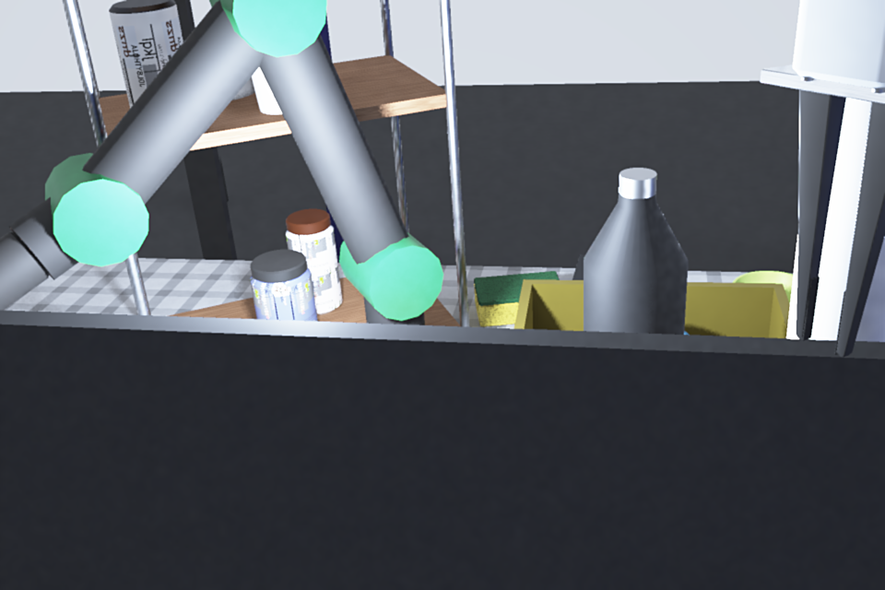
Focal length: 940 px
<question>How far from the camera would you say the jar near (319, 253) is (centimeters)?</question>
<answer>That's 118.4 cm.</answer>
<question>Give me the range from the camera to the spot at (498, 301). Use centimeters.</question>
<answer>118.3 cm.</answer>
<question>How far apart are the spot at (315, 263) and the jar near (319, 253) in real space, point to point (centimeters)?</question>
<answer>About 1.4 cm, straight-line.</answer>
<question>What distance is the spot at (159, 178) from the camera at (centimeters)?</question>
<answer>The spot at (159, 178) sits about 86.7 cm away.</answer>
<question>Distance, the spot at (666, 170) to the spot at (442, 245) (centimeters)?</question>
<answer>~120.1 cm</answer>
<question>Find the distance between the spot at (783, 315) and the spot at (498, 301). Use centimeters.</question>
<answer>Somewhere around 33.9 cm.</answer>
